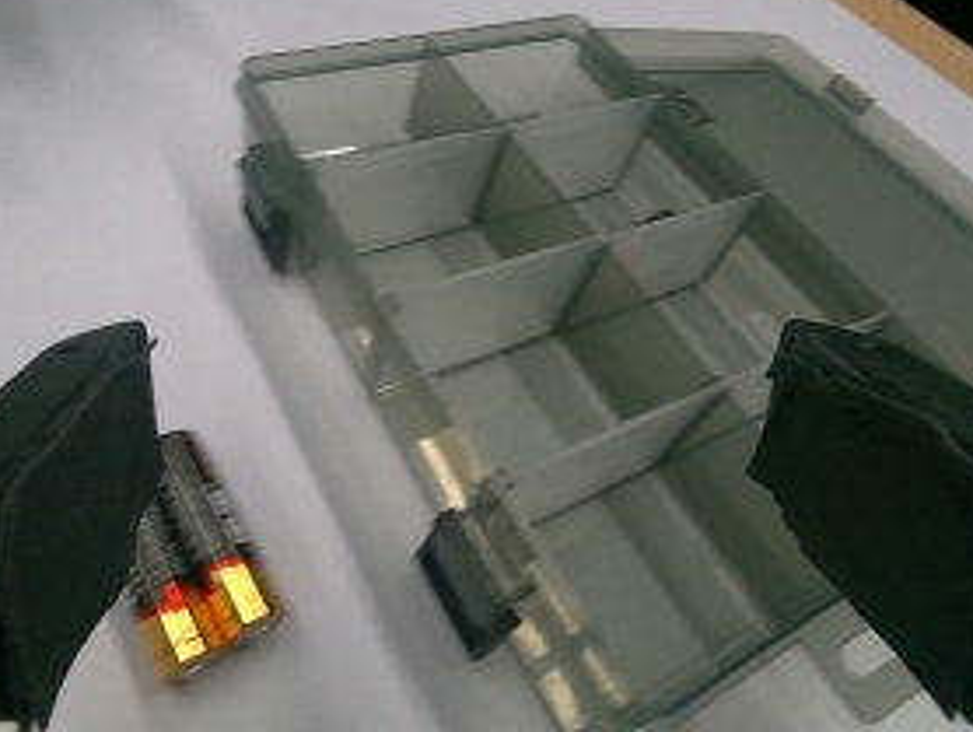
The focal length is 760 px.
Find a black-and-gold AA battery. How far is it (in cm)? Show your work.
Position in the image: (197, 502)
Edges: (171, 437), (255, 633)
Span in the image = √((255 - 171)² + (633 - 437)²) = 213 px
True span ≈ 4.9 cm
Distance from the camera = focal length × true span / span in the image = 760 × 4.9 / 213 = 17.5 cm
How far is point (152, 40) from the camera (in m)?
0.294
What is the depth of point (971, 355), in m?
0.256
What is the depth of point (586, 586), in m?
0.184
